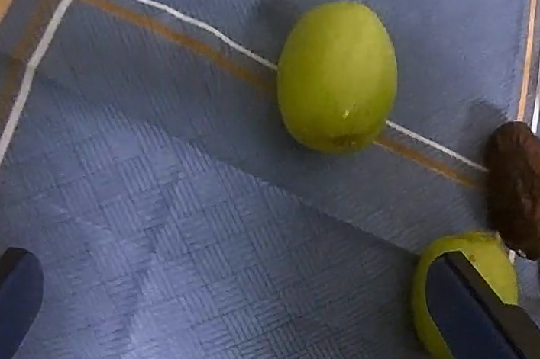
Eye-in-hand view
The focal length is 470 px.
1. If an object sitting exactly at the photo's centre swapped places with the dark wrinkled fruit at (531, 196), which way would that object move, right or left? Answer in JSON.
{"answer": "right"}
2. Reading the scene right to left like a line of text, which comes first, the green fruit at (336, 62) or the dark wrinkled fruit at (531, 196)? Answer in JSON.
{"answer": "the dark wrinkled fruit"}
